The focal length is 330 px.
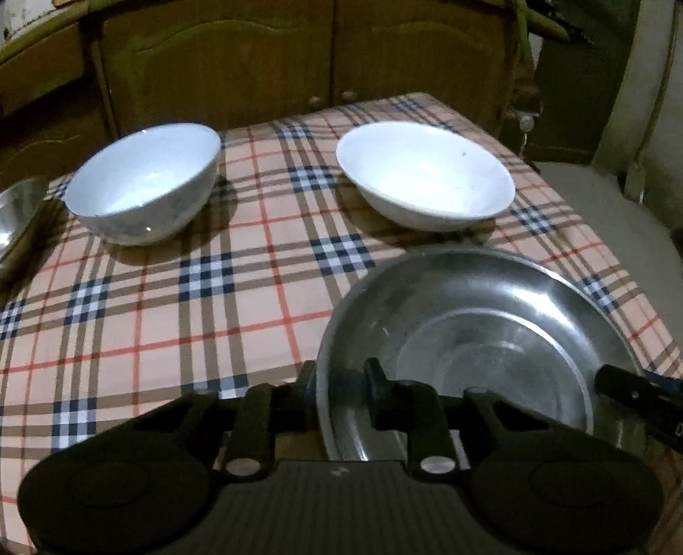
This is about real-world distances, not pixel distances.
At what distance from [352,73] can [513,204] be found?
336mm

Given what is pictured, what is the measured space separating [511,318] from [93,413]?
0.282 m

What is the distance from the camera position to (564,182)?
4.280 feet

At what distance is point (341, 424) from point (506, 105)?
2.284 feet

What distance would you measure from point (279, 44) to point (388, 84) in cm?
19.4

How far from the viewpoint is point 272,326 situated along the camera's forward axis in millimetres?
203

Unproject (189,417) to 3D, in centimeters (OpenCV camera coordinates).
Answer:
(-4.0, 3.7, 7.4)

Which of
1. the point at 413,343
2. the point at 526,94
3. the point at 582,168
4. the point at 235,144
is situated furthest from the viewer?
the point at 582,168

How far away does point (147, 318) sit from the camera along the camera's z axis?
0.651 ft

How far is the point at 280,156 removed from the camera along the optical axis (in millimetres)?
338

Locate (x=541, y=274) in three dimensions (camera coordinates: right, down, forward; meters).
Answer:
(0.141, -0.004, 0.202)

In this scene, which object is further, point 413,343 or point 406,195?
point 406,195

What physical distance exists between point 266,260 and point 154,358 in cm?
10.8

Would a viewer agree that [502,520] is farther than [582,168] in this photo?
No

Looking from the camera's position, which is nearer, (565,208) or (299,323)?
(299,323)

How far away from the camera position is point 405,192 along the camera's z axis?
286 millimetres

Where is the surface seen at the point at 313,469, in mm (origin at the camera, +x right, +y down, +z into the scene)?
(-6, 38, 57)

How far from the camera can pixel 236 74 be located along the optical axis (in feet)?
1.341

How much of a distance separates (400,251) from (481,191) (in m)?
0.106

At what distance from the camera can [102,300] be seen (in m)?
0.204

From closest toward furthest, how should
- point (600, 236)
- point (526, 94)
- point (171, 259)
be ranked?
point (171, 259)
point (526, 94)
point (600, 236)

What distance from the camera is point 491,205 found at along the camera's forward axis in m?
0.263

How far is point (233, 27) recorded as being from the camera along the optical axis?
0.351m
